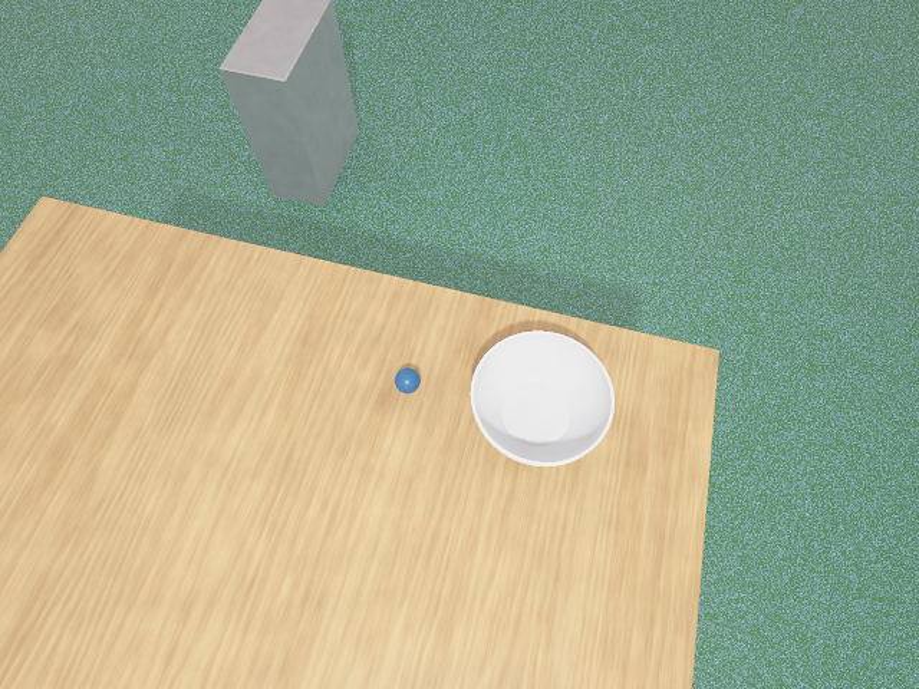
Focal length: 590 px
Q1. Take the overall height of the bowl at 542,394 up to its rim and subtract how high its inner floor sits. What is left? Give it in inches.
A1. 3.0

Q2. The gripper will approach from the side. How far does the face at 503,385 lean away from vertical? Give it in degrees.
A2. 43

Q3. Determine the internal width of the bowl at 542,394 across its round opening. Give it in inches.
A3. 7.2

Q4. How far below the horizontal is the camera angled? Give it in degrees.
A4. 64

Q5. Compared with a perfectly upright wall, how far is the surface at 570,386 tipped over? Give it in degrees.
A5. 42

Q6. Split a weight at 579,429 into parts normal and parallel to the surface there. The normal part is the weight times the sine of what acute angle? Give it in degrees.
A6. 40

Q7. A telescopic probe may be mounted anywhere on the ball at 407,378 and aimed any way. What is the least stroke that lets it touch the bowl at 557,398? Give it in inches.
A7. 3.5

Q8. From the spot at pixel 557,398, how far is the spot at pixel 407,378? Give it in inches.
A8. 8.7

